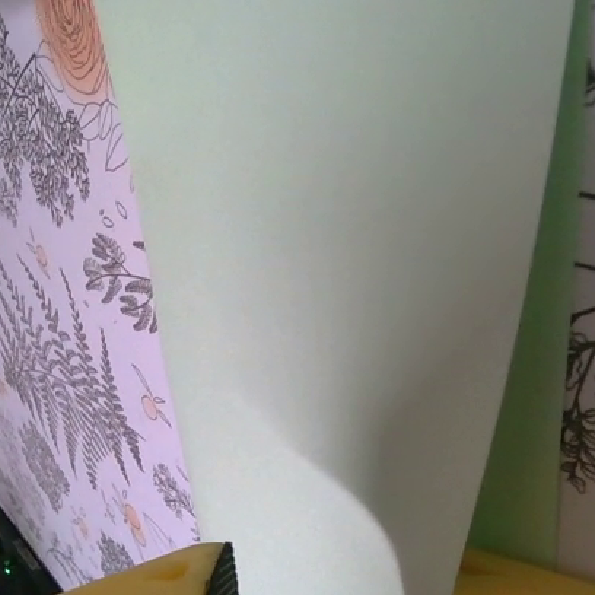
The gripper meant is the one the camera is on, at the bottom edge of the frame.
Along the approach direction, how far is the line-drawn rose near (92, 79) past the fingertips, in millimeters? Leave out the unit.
77
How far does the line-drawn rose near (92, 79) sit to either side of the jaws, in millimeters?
left 53
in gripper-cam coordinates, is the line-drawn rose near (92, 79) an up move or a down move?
up
